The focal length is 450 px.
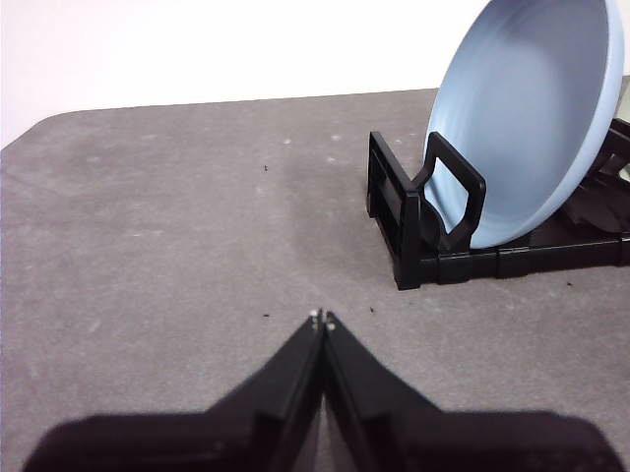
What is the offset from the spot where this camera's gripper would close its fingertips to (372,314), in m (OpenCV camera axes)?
(0.034, 0.026, 0.172)

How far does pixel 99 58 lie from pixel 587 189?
67.0 cm

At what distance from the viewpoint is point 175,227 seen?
15.87 inches

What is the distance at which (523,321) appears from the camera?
29.3 centimetres

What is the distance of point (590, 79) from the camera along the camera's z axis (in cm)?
26.6

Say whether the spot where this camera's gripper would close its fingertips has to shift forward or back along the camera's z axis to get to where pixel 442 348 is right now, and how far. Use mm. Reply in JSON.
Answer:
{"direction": "forward", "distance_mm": 144}

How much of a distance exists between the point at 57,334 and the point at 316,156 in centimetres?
32.7

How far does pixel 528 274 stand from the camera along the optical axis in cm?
33.3

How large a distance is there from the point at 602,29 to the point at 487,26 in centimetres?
13.4

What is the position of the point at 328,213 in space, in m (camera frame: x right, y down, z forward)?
(0.005, -0.021, 0.418)

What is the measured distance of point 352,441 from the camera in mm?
81

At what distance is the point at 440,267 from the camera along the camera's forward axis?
1.054 feet

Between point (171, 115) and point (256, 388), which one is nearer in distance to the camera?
point (256, 388)

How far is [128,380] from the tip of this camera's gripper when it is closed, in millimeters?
183

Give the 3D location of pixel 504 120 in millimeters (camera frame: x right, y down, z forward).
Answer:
(141, -90, 348)

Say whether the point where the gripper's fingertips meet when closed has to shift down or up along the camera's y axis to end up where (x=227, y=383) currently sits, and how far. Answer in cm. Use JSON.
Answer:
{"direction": "down", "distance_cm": 5.8}

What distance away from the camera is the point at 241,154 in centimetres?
53.9

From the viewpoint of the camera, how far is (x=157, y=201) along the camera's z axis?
44.8 cm

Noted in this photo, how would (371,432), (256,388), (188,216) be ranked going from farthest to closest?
(188,216)
(256,388)
(371,432)

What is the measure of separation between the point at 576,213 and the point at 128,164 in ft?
1.527

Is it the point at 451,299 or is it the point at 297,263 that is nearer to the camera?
the point at 451,299

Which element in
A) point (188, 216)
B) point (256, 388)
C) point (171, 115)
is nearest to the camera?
point (256, 388)

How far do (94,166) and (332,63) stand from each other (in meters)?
0.392

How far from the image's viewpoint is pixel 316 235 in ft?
1.273

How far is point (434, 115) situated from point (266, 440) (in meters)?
0.391

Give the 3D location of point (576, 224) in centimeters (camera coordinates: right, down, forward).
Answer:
(20.7, -1.0, 36.6)

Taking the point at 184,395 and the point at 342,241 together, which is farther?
the point at 342,241
